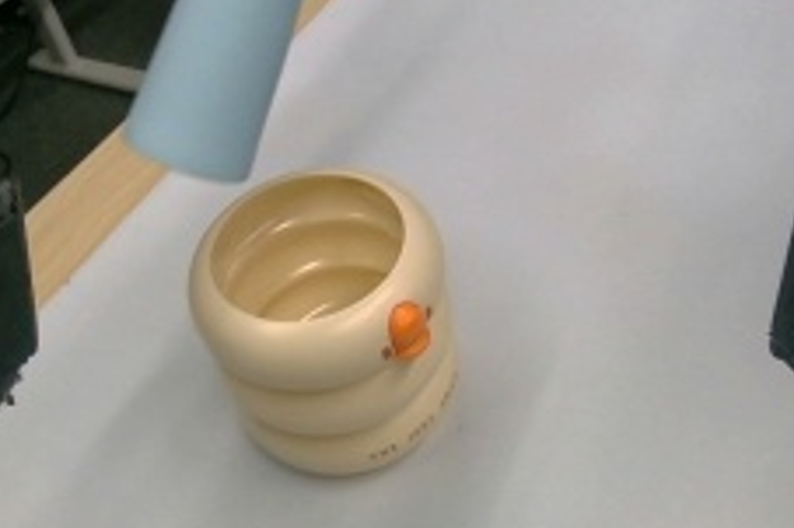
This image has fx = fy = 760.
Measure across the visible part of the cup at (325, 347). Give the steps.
Physical span ~ 12.6 cm
Endpoints: (302, 173), (342, 474)
Span in pixels = sqrt((342 - 302)**2 + (474 - 173)**2) = 304 px
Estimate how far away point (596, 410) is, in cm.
32.7
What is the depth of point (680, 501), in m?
0.293
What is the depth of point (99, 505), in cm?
33.5
